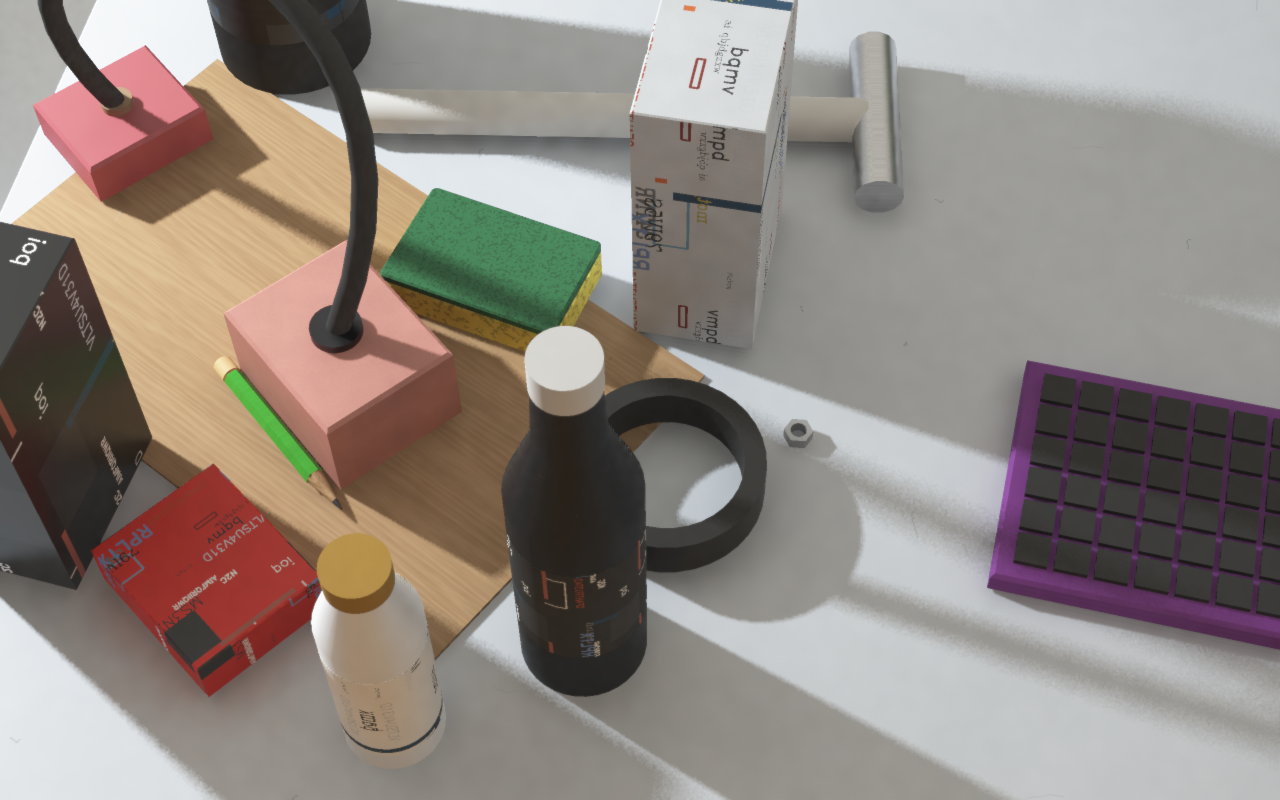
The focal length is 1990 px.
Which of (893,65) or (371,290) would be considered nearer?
(371,290)

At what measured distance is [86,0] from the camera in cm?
246.8

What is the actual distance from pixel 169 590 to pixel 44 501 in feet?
0.23

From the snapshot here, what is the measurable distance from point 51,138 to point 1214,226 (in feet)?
2.10

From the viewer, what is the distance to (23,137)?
7.686ft

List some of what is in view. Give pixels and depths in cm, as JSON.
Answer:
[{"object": "pencil", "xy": [274, 427], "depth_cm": 99.6}, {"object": "hammer", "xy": [610, 117], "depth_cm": 109.7}]

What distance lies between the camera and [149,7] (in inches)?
46.34

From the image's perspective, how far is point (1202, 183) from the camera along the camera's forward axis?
1095 mm

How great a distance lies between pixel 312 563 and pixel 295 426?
0.07 meters

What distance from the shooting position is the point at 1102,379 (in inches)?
39.59

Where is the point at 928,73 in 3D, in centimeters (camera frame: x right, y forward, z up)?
(16.6, 114.2, 18.7)

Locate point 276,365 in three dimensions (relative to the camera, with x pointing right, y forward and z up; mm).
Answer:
(-176, 963, 17)

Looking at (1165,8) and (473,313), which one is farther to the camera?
(1165,8)

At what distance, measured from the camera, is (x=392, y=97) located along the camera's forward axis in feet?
3.61

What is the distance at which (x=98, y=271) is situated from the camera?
1.06m

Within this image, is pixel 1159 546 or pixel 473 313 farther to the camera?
pixel 473 313

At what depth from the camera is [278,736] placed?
916 millimetres

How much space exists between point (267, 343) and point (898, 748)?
0.36 metres
